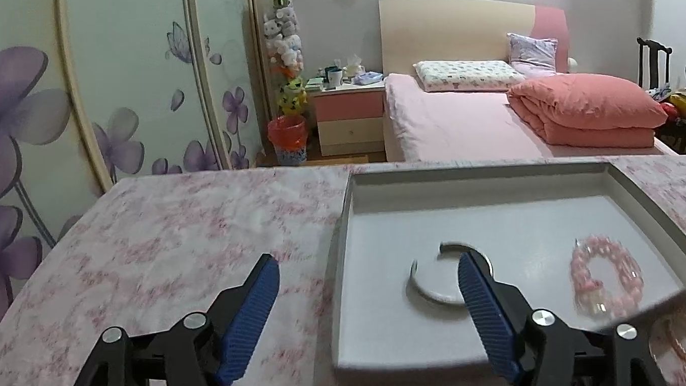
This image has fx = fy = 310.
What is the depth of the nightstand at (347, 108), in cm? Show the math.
True size ≈ 45.5 cm
Edges: (346, 84), (351, 153)
Apparent size = √((351 - 346)² + (153 - 84)²) = 69 px
Depth = focal length · true size / apparent size = 310 · 45.5 / 69 = 204.4 cm
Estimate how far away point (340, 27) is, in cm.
196.0
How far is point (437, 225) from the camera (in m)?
0.283
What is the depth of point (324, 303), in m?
0.214
